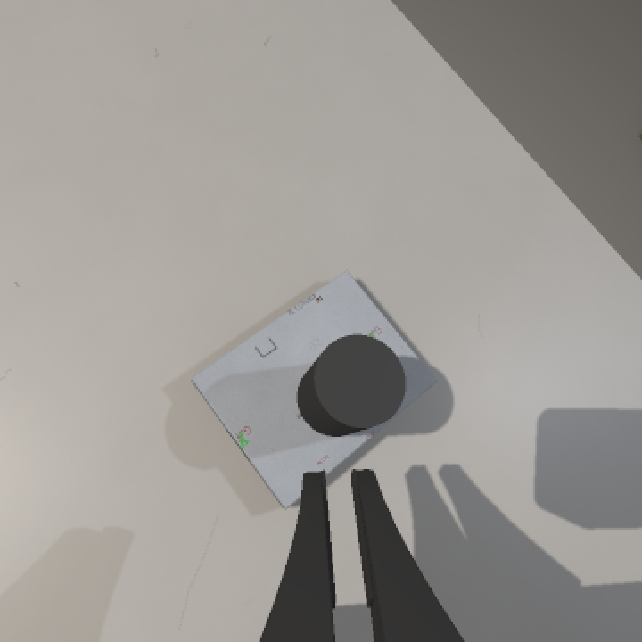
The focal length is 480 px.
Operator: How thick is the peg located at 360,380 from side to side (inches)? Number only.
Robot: 1.1
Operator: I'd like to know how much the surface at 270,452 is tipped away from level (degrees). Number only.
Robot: 0
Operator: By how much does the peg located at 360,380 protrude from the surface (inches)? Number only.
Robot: 1.4
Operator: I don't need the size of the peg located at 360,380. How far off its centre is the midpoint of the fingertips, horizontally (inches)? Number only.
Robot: 1.2
